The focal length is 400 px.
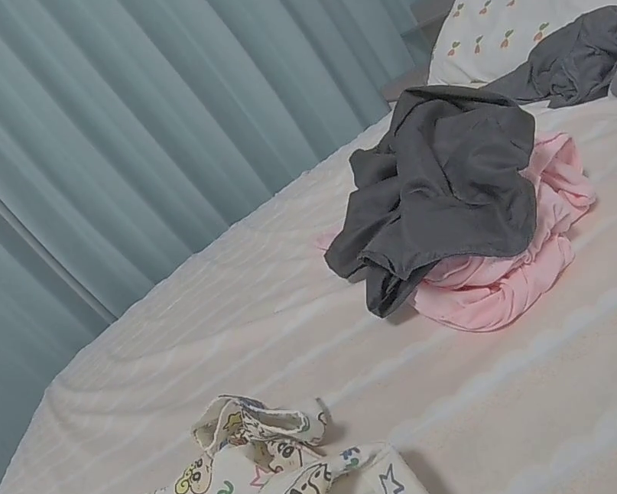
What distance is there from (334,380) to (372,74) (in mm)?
1436

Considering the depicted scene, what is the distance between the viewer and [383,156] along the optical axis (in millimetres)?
430

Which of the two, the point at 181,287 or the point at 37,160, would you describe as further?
the point at 37,160

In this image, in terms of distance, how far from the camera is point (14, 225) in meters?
1.295

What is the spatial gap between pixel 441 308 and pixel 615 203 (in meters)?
0.192

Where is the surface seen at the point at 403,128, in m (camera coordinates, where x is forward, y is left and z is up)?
(0.390, -0.092, 0.119)

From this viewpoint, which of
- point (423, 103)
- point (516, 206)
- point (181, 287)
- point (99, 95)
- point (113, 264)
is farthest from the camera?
point (113, 264)

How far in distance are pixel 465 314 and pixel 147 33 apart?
1.393 m

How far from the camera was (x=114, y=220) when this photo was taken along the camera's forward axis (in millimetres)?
1384

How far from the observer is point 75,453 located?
611 mm

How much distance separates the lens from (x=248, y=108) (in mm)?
1384

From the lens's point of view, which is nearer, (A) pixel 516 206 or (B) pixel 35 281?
(A) pixel 516 206

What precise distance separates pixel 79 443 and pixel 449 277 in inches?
28.29

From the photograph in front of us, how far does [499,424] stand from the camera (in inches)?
8.15

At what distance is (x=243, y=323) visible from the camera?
0.566 m

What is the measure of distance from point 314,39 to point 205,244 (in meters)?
0.836

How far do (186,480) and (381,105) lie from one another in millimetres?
1489

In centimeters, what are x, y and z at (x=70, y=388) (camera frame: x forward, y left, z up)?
(98.8, 68.6, -36.7)

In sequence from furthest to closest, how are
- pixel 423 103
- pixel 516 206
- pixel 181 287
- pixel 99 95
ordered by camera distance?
pixel 99 95 > pixel 181 287 > pixel 423 103 > pixel 516 206

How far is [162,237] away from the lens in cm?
143.4

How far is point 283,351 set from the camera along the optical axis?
1.435 ft

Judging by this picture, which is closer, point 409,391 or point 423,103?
point 409,391

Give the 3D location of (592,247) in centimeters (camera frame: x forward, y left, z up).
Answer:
(27.8, -22.9, 1.0)
